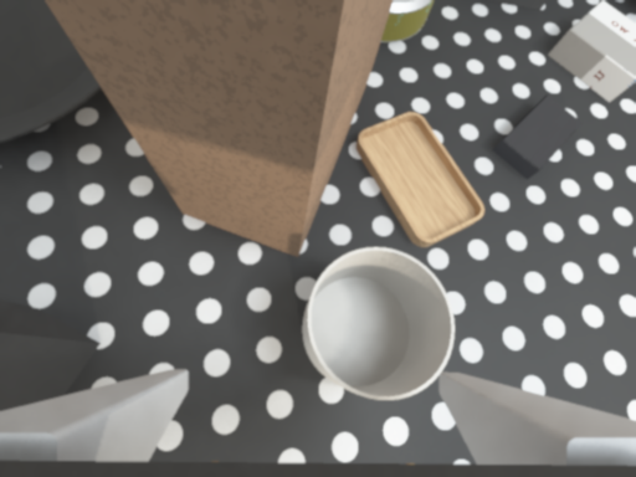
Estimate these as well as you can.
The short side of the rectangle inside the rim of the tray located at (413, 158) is 5.1 centimeters.
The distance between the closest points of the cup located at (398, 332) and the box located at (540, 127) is 13.8 centimeters.
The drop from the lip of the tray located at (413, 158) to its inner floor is 0.8 centimeters.
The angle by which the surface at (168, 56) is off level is 90 degrees.
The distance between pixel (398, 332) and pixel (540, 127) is 18.9 centimeters.
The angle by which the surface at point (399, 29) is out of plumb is 0 degrees.
